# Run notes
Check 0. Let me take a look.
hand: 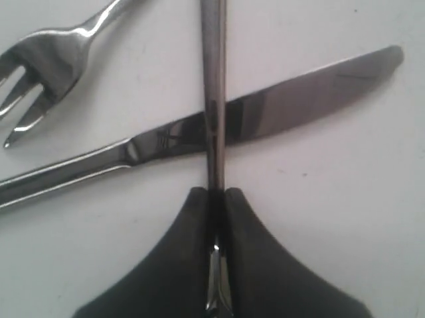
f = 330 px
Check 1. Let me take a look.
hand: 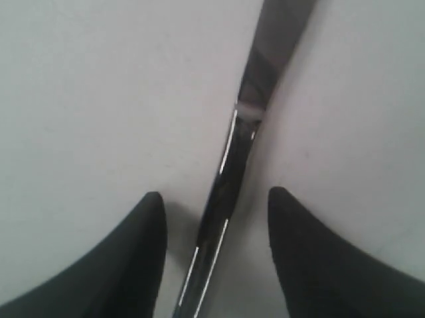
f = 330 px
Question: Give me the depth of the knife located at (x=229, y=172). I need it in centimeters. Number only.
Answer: 12.6

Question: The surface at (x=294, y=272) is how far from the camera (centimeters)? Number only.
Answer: 7.8

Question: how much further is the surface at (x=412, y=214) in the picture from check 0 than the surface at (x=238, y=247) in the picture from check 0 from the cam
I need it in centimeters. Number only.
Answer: 4.5

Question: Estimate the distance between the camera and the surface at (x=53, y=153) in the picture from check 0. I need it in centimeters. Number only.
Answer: 12.3

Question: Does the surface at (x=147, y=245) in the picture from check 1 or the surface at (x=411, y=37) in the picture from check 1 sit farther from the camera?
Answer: surface at (x=411, y=37) in the picture from check 1

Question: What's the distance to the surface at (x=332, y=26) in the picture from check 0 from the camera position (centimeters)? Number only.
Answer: 11.9

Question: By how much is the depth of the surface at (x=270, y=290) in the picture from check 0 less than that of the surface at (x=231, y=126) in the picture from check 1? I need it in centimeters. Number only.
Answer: 5.5

